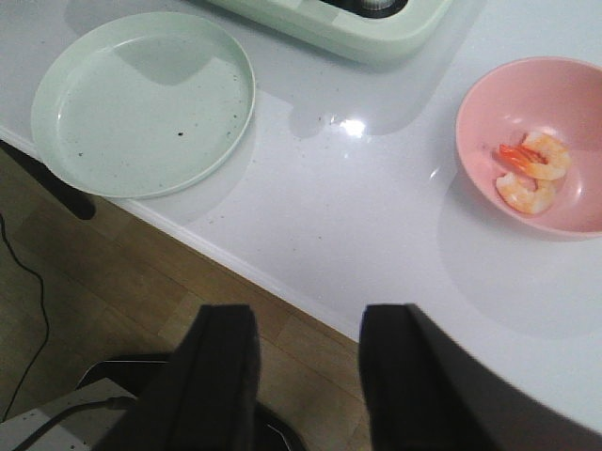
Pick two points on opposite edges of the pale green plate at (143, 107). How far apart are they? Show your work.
Real size ≈ 18.4 cm
Edge pixels: (33, 104), (253, 104)
Size in the image = 253 - 33 = 220 px
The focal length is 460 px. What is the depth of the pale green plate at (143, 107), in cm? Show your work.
Distance = focal length × real size / size in the image = 460 × 18.4 / 220 = 38.5 cm
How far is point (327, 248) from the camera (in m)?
0.345
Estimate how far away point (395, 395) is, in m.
0.080
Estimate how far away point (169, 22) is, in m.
0.420
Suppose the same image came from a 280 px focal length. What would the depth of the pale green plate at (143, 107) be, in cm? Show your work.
Distance = focal length × real size / size in the image = 280 × 18.4 / 220 = 23.4 cm
